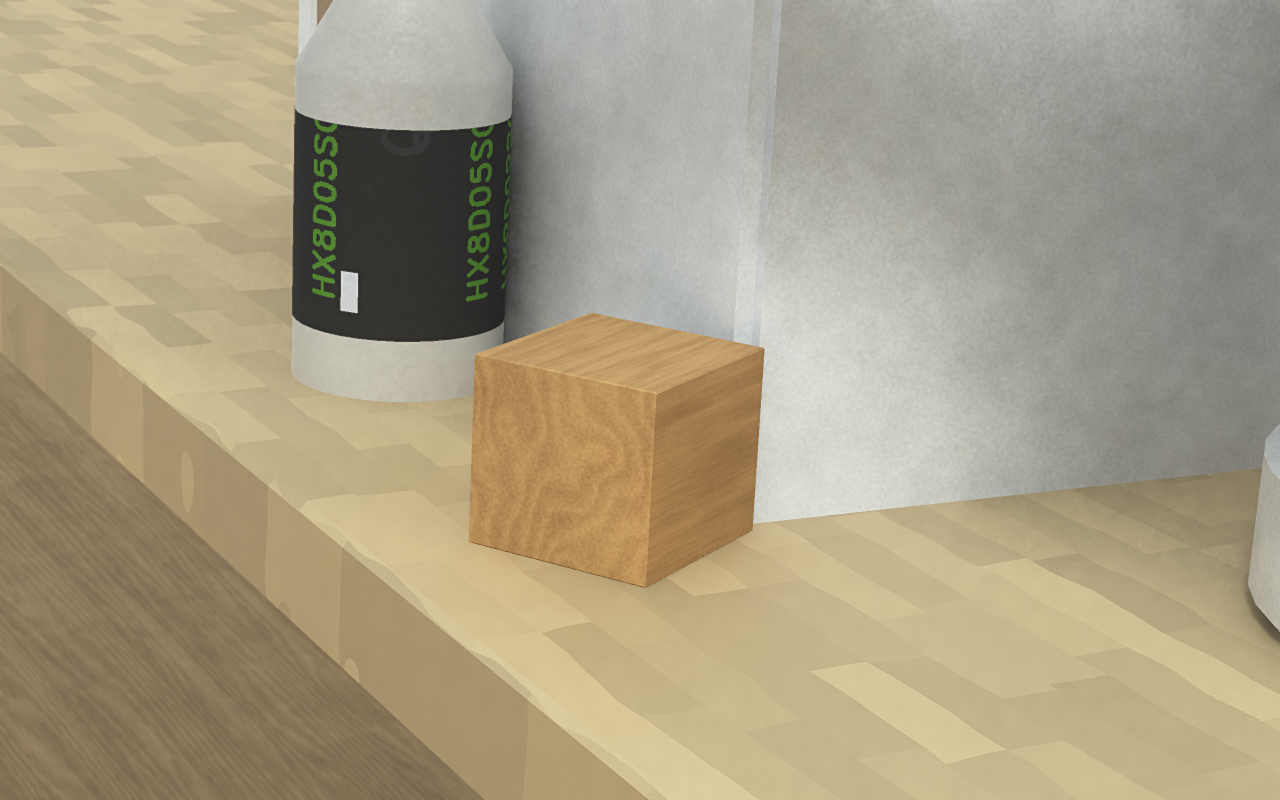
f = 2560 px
**What's the camera's distance to the block located at (615, 446)?
[a] 85 centimeters
[b] 17 centimeters
[c] 29 centimeters
[d] 50 centimeters**
d

**Which is closer to the camera if you compare the spot at pixel (692, 82) and the spot at pixel (299, 713)?
[a] the spot at pixel (692, 82)
[b] the spot at pixel (299, 713)**
a

**How far does the camera sit from the spot at pixel (446, 414)?
[a] 61 centimeters
[b] 111 centimeters
[c] 203 centimeters**
a

**Does the spot at pixel (589, 224) fall at a range of less than 30 centimeters from the camera?
[a] Yes
[b] No**
b

**Estimate how far from the lens the spot at pixel (1173, 404) is.
[a] 58 centimeters
[b] 116 centimeters
[c] 29 centimeters**
a

**I'm wondering how far the spot at pixel (1107, 22) is from the block located at (615, 446).
[a] 24 centimeters
[b] 15 centimeters**
b

**The spot at pixel (1107, 22) is how far from the camera?
[a] 7 centimeters
[b] 27 centimeters
[c] 14 centimeters
[d] 54 centimeters**
d

